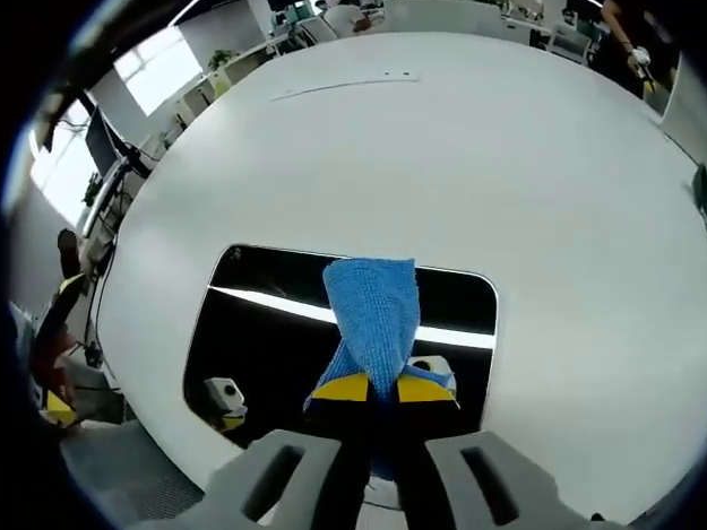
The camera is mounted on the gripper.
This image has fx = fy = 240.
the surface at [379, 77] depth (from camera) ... 29 cm
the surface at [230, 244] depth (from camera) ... 20 cm
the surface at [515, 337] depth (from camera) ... 11 cm
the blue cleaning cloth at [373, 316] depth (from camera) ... 10 cm
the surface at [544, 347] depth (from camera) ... 11 cm
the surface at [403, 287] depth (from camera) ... 12 cm
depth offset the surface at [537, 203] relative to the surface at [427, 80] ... -11 cm
